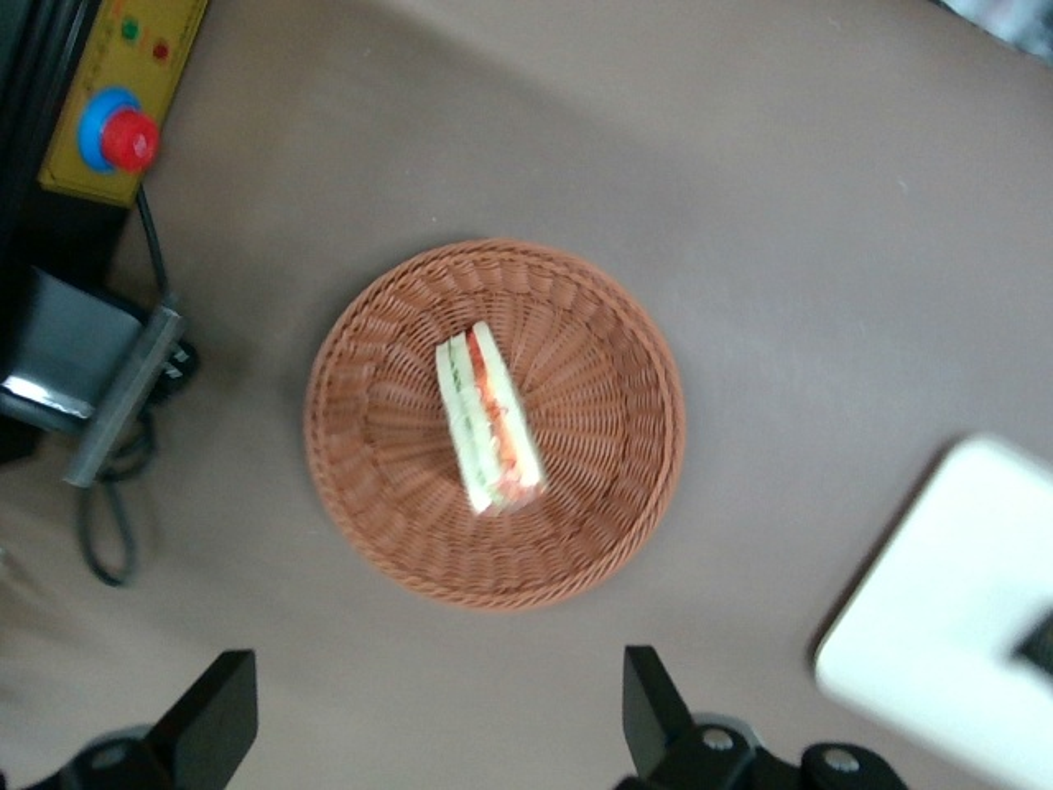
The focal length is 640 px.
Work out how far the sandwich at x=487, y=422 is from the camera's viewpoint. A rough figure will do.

about 45 centimetres

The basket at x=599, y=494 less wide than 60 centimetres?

yes

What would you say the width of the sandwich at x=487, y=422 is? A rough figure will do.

about 5 centimetres

